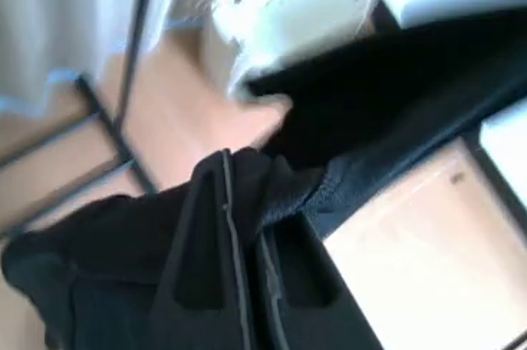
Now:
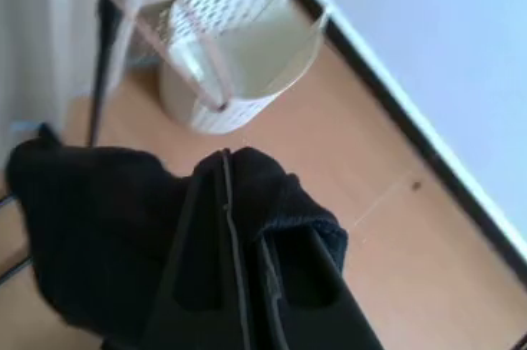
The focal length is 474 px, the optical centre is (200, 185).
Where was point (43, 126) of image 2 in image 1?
[81, 80]
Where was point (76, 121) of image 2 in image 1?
[111, 81]
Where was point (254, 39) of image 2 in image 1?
[302, 9]
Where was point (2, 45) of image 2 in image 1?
out of view
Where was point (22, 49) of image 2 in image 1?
out of view
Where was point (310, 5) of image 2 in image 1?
out of view
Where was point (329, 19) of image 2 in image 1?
out of view
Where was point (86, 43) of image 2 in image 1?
out of view
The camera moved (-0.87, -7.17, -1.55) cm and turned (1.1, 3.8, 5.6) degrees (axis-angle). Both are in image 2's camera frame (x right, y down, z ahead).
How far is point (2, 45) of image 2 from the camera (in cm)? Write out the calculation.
Match in image 1: out of view, so can't triangulate
Estimated depth ~ 89.0 cm
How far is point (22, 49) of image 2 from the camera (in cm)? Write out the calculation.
Match in image 1: out of view, so can't triangulate
Estimated depth ~ 90.4 cm
